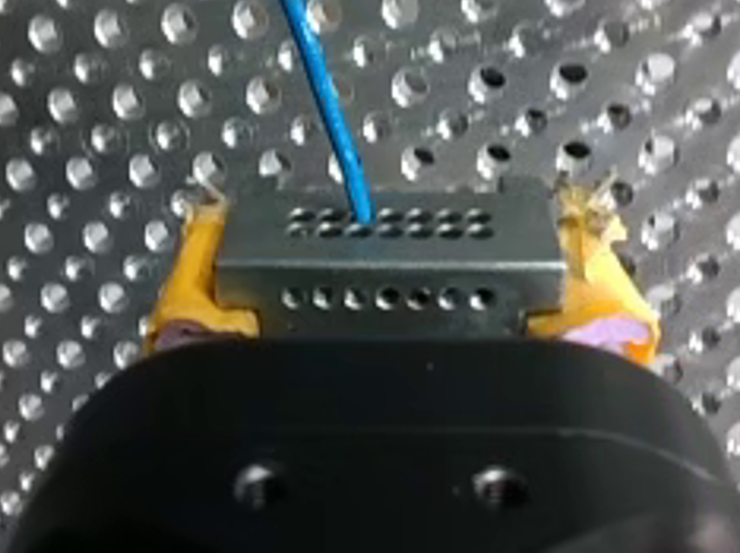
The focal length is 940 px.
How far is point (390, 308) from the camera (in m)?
0.120
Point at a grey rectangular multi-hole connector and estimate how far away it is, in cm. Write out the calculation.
Pixel: (437, 273)
Edges: (215, 272), (559, 256)
Apparent size = sqrt((559 - 215)**2 + (272 - 256)**2) = 344 px
Real size ~ 4.3 cm
Depth = focal length * real size / apparent size = 940 * 4.3 / 344 = 11.8 cm
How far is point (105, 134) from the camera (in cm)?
27.0
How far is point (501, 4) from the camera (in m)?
0.227
